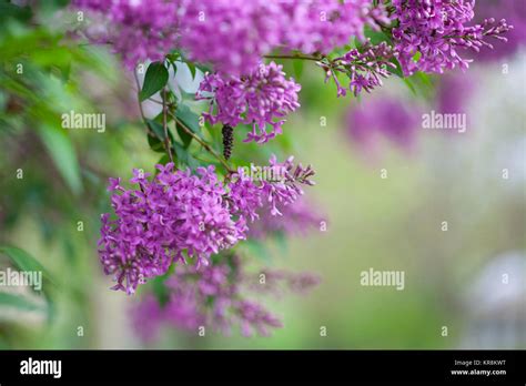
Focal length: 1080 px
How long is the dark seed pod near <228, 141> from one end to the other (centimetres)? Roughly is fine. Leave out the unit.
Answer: 2
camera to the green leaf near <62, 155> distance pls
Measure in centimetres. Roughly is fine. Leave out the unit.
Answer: 72
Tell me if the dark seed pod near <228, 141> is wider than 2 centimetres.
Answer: No
